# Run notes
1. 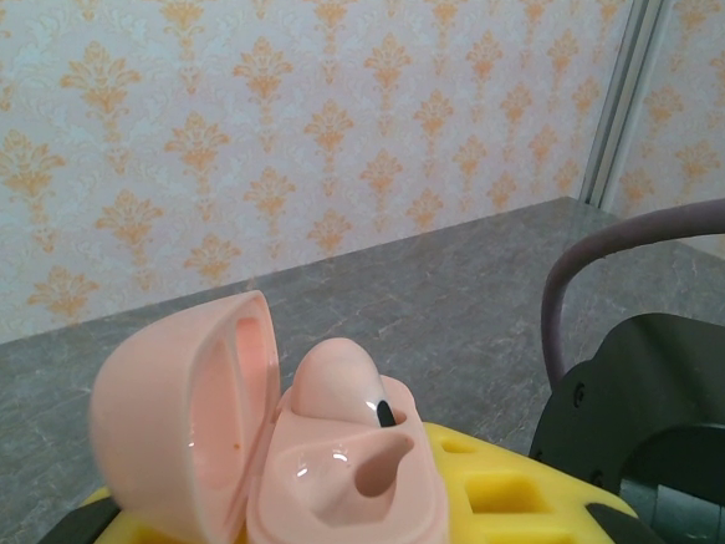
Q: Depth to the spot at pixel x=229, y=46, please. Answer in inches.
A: Looking through the camera, the spot at pixel x=229, y=46 is about 17.1 inches away.
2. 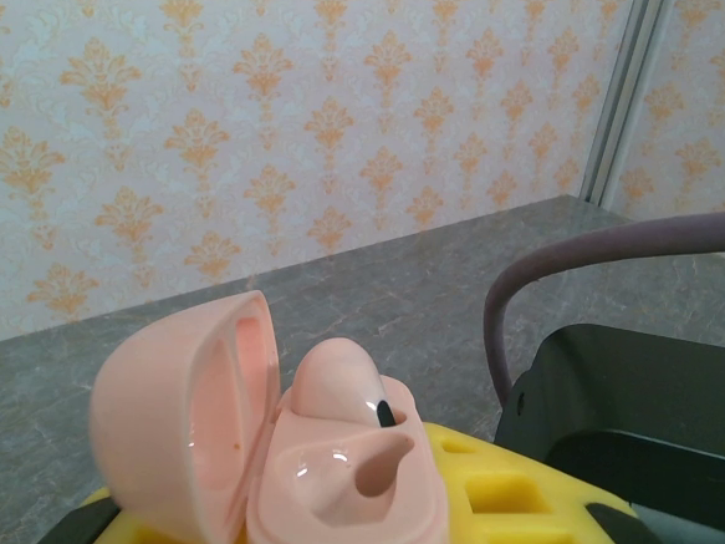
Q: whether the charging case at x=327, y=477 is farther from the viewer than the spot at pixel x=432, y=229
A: No
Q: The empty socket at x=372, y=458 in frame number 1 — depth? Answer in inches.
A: The camera is separated from the empty socket at x=372, y=458 in frame number 1 by 2.9 inches.
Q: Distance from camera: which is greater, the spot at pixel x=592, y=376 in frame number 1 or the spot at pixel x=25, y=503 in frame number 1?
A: Measured from the camera, the farther of the spot at pixel x=592, y=376 in frame number 1 and the spot at pixel x=25, y=503 in frame number 1 is the spot at pixel x=25, y=503 in frame number 1.
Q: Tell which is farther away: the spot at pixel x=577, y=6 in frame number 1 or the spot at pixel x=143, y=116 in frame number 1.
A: Checking the spot at pixel x=577, y=6 in frame number 1 against the spot at pixel x=143, y=116 in frame number 1, the farther from the camera turns out to be the spot at pixel x=577, y=6 in frame number 1.
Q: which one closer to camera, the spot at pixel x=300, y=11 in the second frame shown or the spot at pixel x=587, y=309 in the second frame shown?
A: Of the spot at pixel x=300, y=11 in the second frame shown and the spot at pixel x=587, y=309 in the second frame shown, nearest the camera position is the spot at pixel x=300, y=11 in the second frame shown.
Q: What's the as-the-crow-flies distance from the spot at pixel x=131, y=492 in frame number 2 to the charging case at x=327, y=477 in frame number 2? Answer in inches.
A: A string stretched from the spot at pixel x=131, y=492 in frame number 2 to the charging case at x=327, y=477 in frame number 2 would measure 1.0 inches.
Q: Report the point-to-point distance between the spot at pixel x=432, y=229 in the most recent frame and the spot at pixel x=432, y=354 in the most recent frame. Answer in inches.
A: A string stretched from the spot at pixel x=432, y=229 in the most recent frame to the spot at pixel x=432, y=354 in the most recent frame would measure 10.3 inches.
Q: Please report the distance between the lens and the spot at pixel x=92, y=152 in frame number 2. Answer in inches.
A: The depth at the spot at pixel x=92, y=152 in frame number 2 is 16.3 inches.
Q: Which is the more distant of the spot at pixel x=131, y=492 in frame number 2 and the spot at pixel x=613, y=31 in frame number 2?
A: In terms of distance to the camera, between the spot at pixel x=131, y=492 in frame number 2 and the spot at pixel x=613, y=31 in frame number 2 the larger belongs to the spot at pixel x=613, y=31 in frame number 2.
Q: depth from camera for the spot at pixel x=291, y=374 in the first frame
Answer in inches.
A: The image puts the spot at pixel x=291, y=374 in the first frame at a depth of 16.7 inches.
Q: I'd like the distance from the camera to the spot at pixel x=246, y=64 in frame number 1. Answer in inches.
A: Along the camera's viewing axis, the spot at pixel x=246, y=64 in frame number 1 is 17.7 inches out.
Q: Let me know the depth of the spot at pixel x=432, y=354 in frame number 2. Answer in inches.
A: The spot at pixel x=432, y=354 in frame number 2 is at a depth of 17.8 inches.
